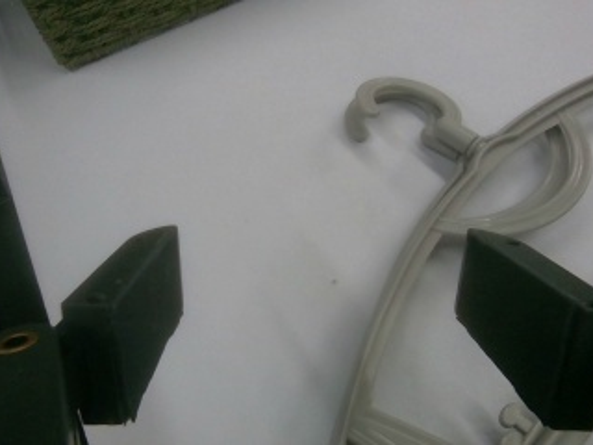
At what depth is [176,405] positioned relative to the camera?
178 millimetres

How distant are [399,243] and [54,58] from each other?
0.30 metres

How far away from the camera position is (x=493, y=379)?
0.592 feet

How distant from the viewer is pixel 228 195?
0.24m

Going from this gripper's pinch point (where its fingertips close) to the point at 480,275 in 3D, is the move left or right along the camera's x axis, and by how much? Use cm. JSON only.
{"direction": "right", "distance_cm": 3.8}

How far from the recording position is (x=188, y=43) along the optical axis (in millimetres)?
327

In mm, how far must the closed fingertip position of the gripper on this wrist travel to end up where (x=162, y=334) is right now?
46

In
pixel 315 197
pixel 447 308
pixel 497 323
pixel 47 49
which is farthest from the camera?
pixel 47 49

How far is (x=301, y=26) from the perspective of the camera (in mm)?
335

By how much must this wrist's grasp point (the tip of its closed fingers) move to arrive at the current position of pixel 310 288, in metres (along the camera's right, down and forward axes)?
(0.002, 0.027, 0.095)

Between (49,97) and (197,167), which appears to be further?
(49,97)

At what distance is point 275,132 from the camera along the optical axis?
26.9 centimetres

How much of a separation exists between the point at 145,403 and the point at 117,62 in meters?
0.26

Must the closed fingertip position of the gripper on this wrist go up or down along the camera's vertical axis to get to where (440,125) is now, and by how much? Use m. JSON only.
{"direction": "up", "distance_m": 0.065}

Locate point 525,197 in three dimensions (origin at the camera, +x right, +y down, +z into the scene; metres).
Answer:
(0.130, -0.014, 0.233)

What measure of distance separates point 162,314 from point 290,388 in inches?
4.34

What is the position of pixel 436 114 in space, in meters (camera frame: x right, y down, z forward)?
(0.090, -0.070, 0.262)

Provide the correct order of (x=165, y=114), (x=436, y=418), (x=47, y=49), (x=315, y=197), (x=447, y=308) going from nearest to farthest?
(x=436, y=418), (x=447, y=308), (x=315, y=197), (x=165, y=114), (x=47, y=49)

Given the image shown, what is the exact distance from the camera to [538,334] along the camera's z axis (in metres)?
0.08

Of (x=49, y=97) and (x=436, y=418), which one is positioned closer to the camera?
(x=436, y=418)

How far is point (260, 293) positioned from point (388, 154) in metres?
0.12

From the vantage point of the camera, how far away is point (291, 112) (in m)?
0.28

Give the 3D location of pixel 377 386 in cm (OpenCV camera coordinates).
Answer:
(3.6, 7.3, 18.0)

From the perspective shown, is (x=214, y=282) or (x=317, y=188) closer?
(x=214, y=282)

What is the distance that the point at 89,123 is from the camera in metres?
0.28

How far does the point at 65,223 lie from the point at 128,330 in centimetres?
19.5

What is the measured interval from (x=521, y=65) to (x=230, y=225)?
0.789ft
